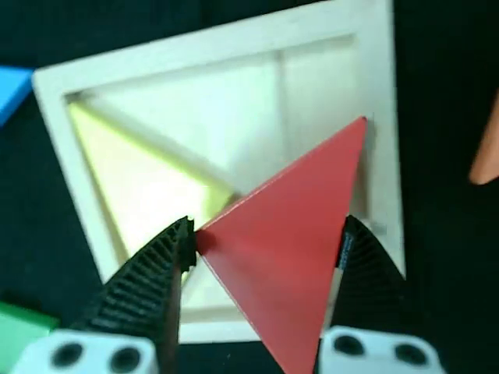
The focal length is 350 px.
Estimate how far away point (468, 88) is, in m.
0.116
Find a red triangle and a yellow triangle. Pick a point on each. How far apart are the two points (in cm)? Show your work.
Red triangle: pixel (270, 247), depth ≈ 11.7 cm
Yellow triangle: pixel (148, 188), depth ≈ 14.5 cm
Gap across the image ≈ 5.2 cm
Depth gap = 14.5 − 11.7 = 2.8 cm
Distance = √(gap across the image² + depth gap²) = √(5.2² + 2.8²) = 5.9 cm
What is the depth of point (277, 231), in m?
0.116
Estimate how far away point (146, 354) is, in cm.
7.2
